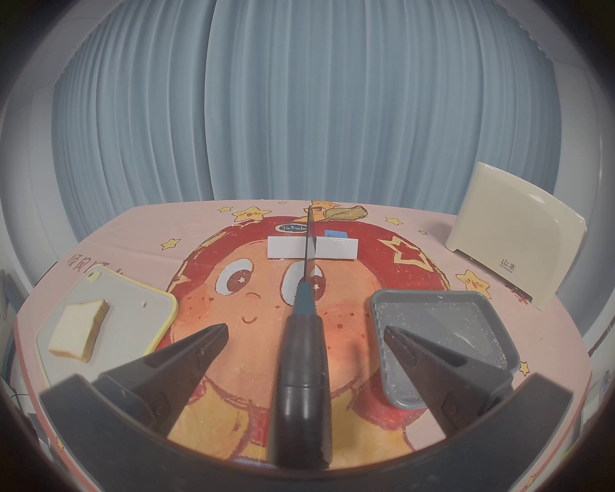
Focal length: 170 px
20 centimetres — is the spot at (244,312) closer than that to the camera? yes
